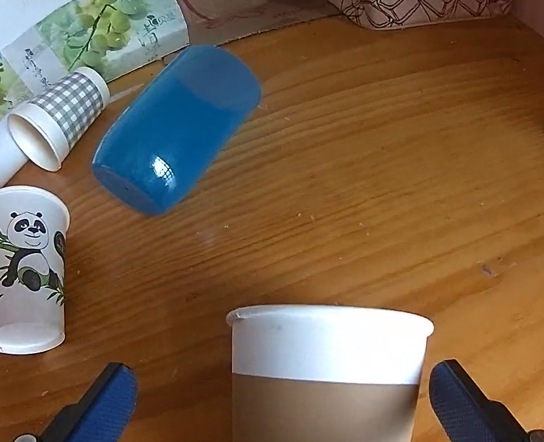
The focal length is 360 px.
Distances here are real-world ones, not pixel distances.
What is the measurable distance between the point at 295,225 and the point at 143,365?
10.9cm

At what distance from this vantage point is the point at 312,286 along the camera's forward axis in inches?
6.68

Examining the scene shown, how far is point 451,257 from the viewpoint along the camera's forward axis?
0.527ft

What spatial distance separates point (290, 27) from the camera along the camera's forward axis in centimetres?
32.3

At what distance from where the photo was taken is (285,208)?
0.652ft

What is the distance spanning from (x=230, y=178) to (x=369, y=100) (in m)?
0.11

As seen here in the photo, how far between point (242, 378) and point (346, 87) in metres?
0.22

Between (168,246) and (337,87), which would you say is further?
(337,87)

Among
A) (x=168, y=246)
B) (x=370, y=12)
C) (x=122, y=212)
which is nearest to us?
(x=168, y=246)

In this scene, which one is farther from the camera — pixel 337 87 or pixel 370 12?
pixel 370 12

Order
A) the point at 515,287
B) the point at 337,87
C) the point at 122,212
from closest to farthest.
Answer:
1. the point at 515,287
2. the point at 122,212
3. the point at 337,87

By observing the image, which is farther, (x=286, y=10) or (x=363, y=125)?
(x=286, y=10)

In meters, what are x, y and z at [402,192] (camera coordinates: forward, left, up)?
(0.188, -0.071, 0.017)

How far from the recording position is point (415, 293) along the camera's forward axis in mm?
156

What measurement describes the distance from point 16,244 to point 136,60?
0.28 m

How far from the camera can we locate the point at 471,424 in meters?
0.07

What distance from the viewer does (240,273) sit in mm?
182

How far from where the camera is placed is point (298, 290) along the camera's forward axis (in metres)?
0.17

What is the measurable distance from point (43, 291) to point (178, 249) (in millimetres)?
82

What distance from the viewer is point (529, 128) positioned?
0.20m

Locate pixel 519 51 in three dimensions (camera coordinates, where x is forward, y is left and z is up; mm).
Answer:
(245, -224, 165)

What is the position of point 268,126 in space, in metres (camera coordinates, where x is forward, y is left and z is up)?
(0.240, 0.002, 0.065)

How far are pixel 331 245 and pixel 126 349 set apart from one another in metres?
0.12
